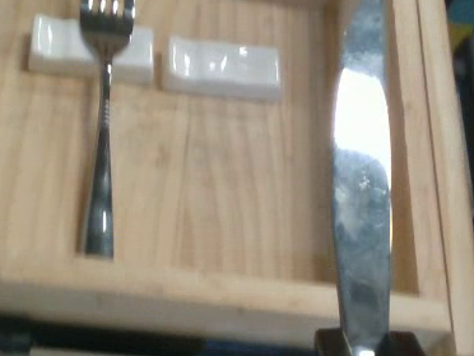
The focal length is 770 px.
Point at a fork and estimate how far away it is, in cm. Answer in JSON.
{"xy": [106, 24], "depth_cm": 46.9}
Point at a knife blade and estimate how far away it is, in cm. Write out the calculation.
Location: (361, 166)
Edge pixels: (333, 168), (390, 168)
Apparent size = 390 - 333 = 57 px
True size ~ 1.3 cm
Distance from the camera = focal length * true size / apparent size = 770 * 1.3 / 57 = 17.6 cm
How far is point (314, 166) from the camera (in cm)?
49.1
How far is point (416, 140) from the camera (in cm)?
39.6
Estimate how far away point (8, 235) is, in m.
0.423
